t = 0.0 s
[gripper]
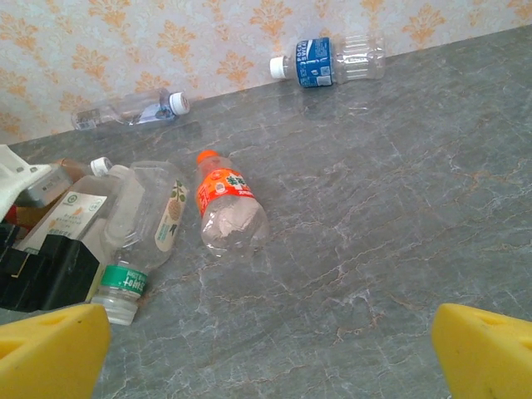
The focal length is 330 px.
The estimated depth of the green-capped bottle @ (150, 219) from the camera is 323 mm.
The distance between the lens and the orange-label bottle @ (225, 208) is 299 mm.
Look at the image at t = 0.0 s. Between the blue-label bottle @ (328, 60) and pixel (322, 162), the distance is 154 mm.
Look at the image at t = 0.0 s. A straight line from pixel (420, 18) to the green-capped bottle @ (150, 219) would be 459 mm long.
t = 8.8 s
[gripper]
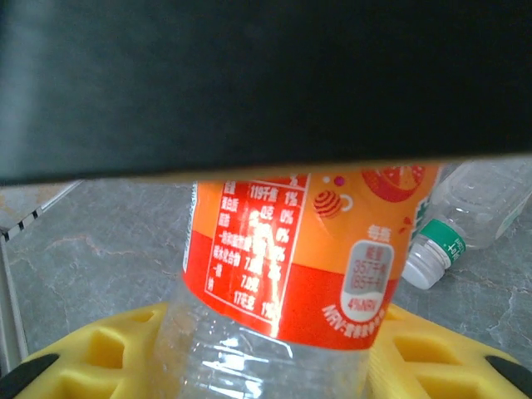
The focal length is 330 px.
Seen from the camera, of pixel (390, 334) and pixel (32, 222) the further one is pixel (32, 222).
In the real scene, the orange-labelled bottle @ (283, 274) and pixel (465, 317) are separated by 274 mm, point to point.
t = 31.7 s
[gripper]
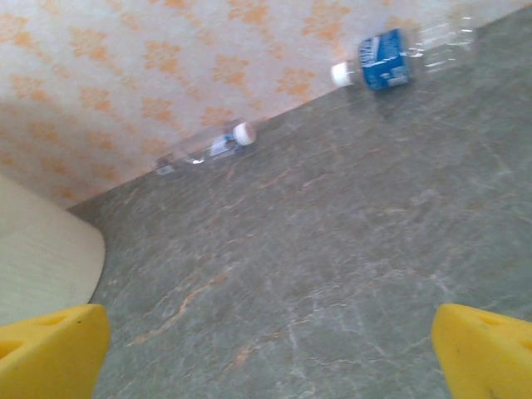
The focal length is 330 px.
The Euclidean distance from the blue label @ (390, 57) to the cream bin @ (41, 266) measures 552 mm.
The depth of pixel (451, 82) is 378 mm.
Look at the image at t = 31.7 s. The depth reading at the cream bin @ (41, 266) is 474 mm.
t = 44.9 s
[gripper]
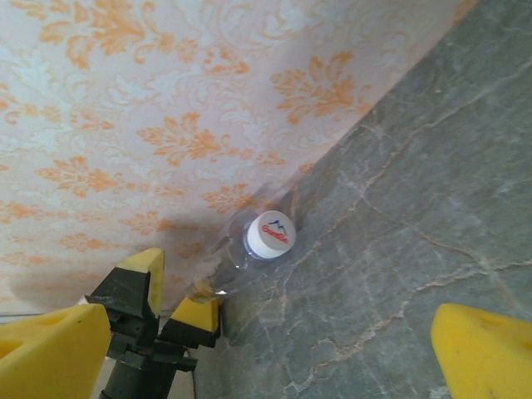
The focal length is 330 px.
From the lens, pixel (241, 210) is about 321 mm away.
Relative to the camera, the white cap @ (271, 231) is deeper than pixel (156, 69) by 60 mm.
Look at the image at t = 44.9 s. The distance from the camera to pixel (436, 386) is 141 mm.
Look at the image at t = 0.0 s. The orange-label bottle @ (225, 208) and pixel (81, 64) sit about 386 mm from each other.
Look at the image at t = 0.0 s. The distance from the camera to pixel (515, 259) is 270 mm.
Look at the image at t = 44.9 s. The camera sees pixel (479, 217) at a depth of 133 mm.
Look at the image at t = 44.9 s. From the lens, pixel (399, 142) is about 177 mm away.
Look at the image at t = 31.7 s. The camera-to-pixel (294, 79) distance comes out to 467 mm.
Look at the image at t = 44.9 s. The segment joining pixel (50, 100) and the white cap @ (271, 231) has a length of 154 mm.
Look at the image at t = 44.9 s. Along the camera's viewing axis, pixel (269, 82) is 182 mm out.
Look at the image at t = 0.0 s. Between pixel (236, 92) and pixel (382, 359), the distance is 433 mm.
